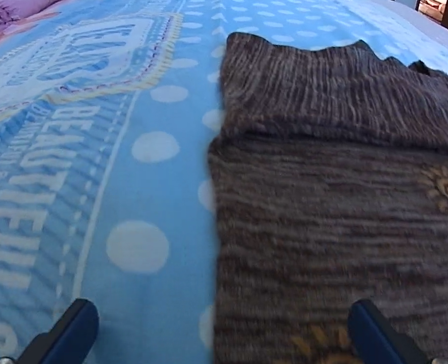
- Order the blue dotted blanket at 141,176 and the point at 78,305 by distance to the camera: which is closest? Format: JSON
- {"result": "point at 78,305"}
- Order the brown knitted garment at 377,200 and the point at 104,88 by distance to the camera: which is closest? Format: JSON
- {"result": "brown knitted garment at 377,200"}
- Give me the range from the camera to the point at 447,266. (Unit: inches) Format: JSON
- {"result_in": 4.9}
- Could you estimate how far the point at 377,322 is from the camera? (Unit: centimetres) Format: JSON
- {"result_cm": 8.2}
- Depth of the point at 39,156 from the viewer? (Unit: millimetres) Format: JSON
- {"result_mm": 181}
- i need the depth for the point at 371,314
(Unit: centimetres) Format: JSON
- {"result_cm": 8.7}
